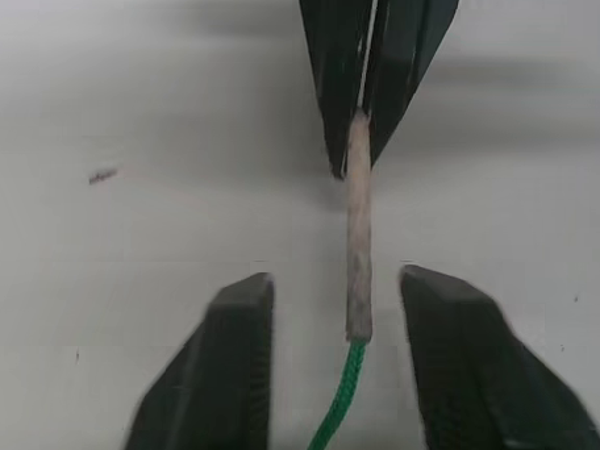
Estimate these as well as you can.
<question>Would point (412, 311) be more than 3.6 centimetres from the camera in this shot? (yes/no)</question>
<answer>Yes</answer>
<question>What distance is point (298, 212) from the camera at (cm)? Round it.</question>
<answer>13 centimetres</answer>
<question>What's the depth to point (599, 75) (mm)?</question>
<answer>157 millimetres</answer>
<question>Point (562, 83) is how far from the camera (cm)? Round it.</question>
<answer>15 centimetres</answer>
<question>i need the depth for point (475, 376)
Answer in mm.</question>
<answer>65 millimetres</answer>
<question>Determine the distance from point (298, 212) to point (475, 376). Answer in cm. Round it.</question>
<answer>7 centimetres</answer>
